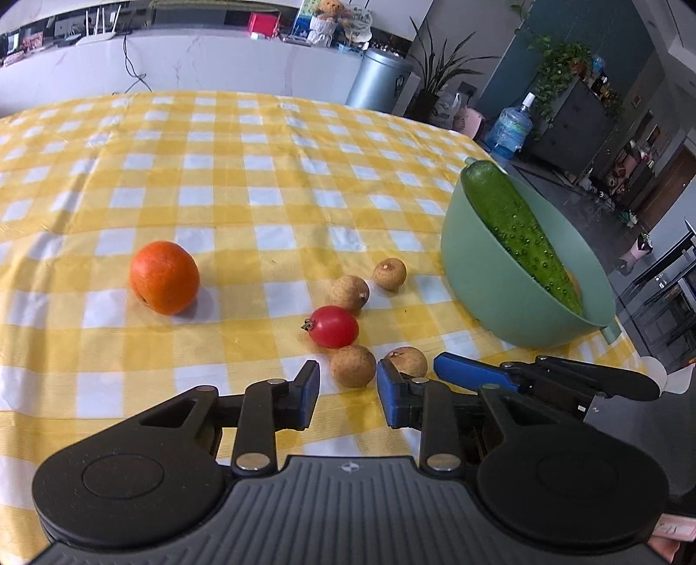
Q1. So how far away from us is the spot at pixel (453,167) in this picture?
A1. Approximately 47.7 cm.

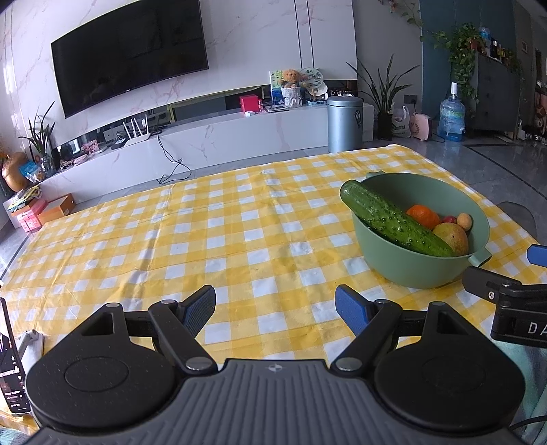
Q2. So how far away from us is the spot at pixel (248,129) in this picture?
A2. Approximately 168.7 cm.

